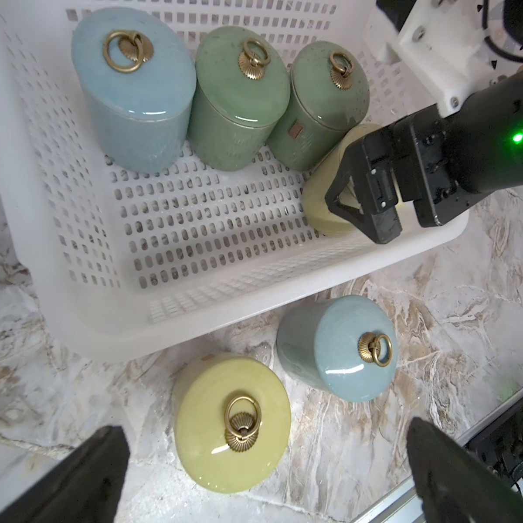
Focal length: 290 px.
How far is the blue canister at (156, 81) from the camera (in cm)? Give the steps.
Real size ≈ 7.6 cm
Edges: (86, 103), (194, 70)
Size in the image = sqrt((194 - 86)^2 + (103 - 70)^2) = 113 px
Depth = focal length * real size / size in the image = 290 * 7.6 / 113 = 19.5 cm
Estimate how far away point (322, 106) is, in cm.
24.9
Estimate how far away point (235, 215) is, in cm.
30.3
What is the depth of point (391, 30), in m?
0.184
